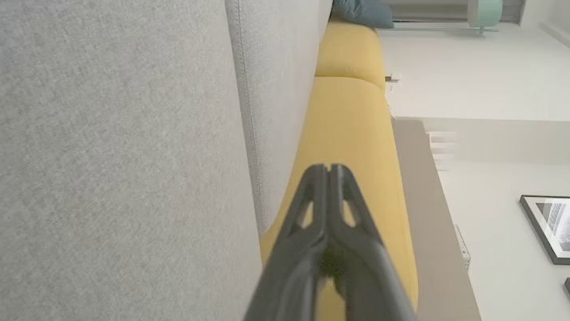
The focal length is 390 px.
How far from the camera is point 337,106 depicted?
4.655ft

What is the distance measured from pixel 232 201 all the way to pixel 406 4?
135.08 inches

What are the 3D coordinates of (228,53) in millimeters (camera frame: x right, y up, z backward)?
(-55, 106, -389)

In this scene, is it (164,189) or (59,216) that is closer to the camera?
(59,216)

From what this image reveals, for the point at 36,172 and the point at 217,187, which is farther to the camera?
the point at 217,187

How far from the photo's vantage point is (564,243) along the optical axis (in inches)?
59.46

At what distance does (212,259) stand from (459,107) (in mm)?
2006

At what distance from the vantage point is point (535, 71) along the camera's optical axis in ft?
7.827

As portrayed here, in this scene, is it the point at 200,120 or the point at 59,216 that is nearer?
the point at 59,216

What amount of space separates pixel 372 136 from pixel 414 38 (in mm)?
2098

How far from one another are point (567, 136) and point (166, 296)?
2.270 m

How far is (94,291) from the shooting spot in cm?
20.0

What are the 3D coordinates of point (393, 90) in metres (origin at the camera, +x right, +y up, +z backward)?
(0.641, 0.417, -2.251)

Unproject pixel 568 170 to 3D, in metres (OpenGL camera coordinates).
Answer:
(1.528, -0.058, -1.947)

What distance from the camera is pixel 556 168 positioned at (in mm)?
1967

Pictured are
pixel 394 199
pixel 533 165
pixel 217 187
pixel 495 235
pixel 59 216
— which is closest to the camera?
pixel 59 216

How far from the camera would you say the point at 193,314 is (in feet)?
1.023

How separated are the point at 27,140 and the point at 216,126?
0.197 metres

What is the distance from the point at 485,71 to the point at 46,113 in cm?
272.2

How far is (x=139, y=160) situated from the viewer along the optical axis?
23.2 centimetres

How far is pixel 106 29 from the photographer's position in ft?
0.648

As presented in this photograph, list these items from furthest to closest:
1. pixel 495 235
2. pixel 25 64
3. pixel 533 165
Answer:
pixel 533 165, pixel 495 235, pixel 25 64

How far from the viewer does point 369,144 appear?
47.25 inches
